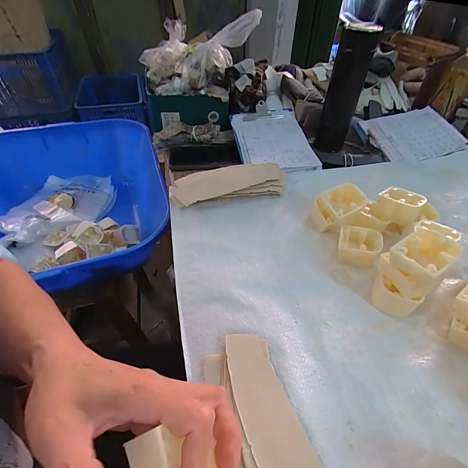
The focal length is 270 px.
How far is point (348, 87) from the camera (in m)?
0.54
